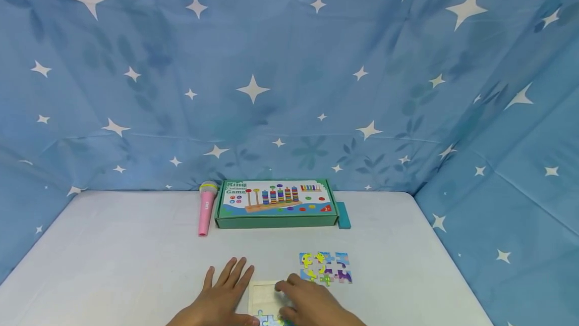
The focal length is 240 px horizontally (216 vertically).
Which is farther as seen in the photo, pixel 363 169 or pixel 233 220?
pixel 363 169

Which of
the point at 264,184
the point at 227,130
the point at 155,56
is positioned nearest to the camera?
the point at 155,56

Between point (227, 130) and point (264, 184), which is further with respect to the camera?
point (264, 184)

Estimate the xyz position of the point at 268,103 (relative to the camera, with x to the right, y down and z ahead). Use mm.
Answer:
(-45, -140, 502)

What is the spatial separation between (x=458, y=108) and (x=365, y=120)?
7.51 inches

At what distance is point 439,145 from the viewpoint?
0.617 m

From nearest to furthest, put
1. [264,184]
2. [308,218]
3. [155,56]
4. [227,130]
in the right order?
1. [155,56]
2. [227,130]
3. [308,218]
4. [264,184]

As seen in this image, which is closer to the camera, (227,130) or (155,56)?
(155,56)

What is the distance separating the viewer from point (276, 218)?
1.988 feet

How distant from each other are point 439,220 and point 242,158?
0.558 metres

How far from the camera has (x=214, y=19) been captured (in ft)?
1.242

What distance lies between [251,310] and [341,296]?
0.186 m

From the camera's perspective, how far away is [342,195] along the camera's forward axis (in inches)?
29.00

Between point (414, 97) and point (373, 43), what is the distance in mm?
165

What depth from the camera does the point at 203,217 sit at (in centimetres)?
60.5

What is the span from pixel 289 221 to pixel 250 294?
0.657 ft

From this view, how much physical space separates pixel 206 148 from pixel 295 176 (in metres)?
0.267

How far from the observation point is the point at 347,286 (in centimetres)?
51.8

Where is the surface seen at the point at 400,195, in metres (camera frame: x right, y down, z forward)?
(0.343, 0.113, 0.747)

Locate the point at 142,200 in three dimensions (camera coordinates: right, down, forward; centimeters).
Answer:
(-42.2, 12.0, 66.2)

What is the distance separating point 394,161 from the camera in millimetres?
664

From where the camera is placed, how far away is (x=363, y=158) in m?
0.661

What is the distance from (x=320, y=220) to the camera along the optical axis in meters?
0.621
